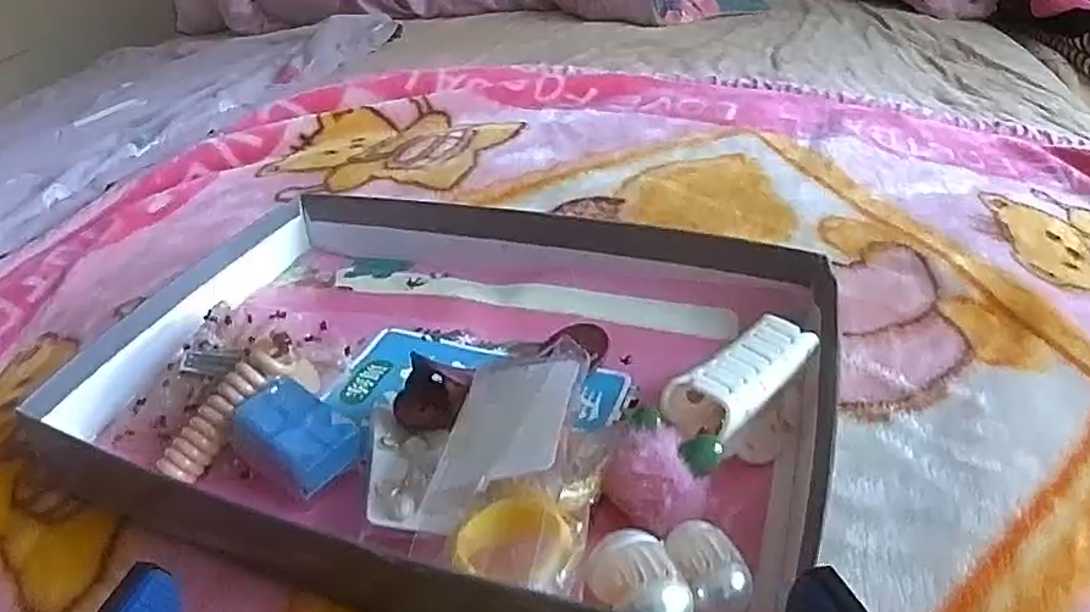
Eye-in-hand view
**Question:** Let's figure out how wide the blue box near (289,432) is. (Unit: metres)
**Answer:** 0.047 m.

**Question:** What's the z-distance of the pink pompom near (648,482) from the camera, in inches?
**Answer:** 9.2 in.

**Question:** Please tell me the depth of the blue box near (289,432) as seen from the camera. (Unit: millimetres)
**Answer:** 268 mm.

